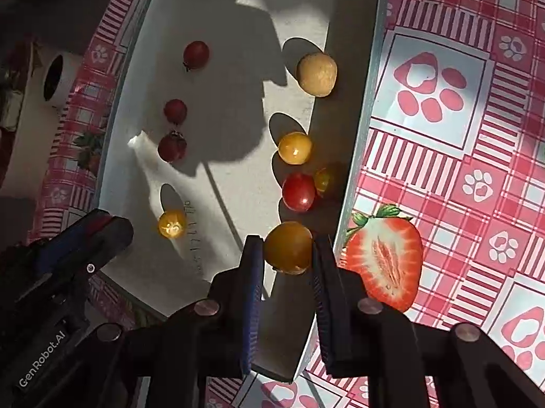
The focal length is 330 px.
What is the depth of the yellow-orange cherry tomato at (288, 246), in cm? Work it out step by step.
Physical span ≈ 2.1 cm
Edges: (288, 221), (288, 274)
Span in pixels = 274 - 221 = 53 px
Depth = focal length * physical span / span in pixels = 330 * 2.1 / 53 = 13.1 cm
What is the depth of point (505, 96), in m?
0.166
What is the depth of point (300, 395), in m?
0.198
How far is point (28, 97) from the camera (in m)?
0.927
